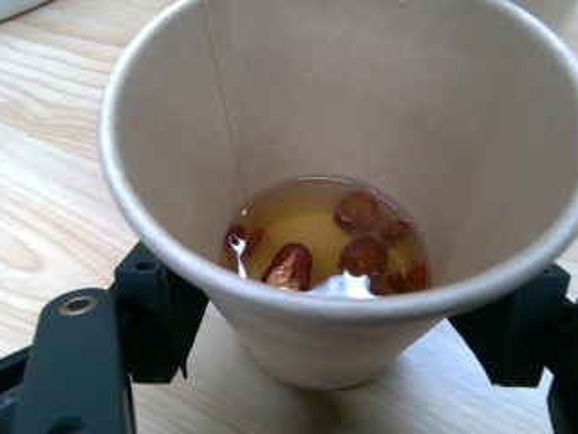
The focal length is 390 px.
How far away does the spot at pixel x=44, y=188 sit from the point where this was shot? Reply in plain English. Maybe 156 mm.
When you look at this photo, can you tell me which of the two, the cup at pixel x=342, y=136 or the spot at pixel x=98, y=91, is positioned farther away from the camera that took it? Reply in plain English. The spot at pixel x=98, y=91 sits farther back.
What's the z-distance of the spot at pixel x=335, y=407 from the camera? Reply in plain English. 112 mm from the camera.
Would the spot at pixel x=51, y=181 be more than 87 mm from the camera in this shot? Yes
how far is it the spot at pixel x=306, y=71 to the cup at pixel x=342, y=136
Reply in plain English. The distance is about 21 mm.
